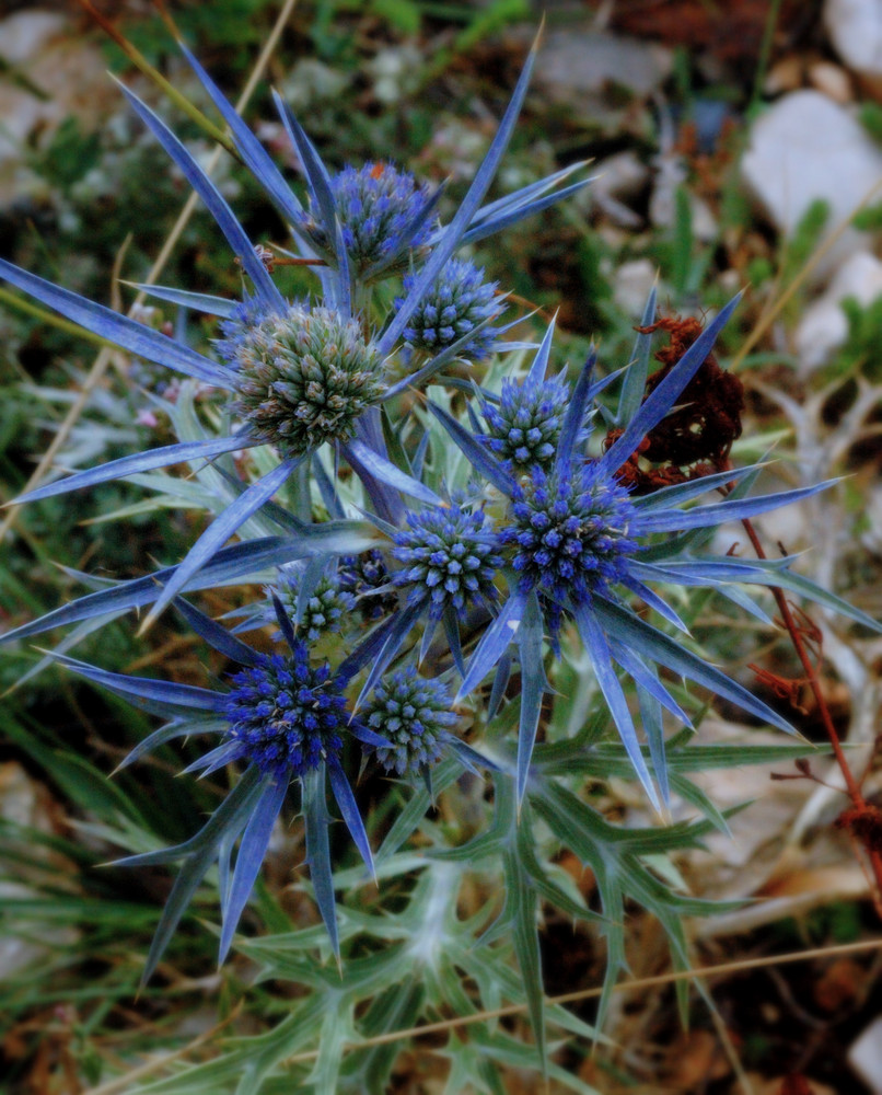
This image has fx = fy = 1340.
**Question:** Please report the distance between the lens and the purple tipped floret at (569, 536). A rough figure will do. Tell me briefly.
**Answer:** It's 15 cm away.

